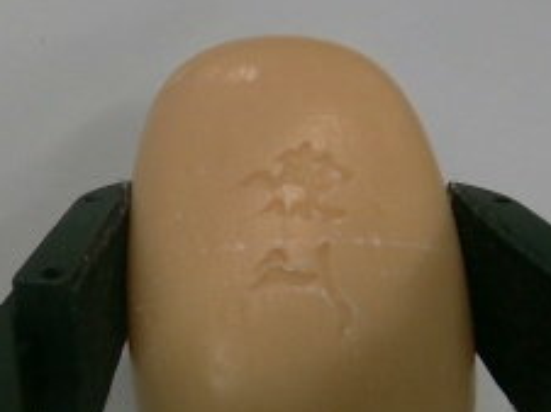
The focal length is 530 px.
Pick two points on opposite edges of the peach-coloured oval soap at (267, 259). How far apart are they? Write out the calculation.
Actual span ≈ 5.3 cm
Opposite edges: (130, 259), (459, 259)
Span in pixels = 459 - 130 = 329 px
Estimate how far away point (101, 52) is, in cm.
16.8
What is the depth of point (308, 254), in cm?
7.7
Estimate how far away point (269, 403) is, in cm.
7.0
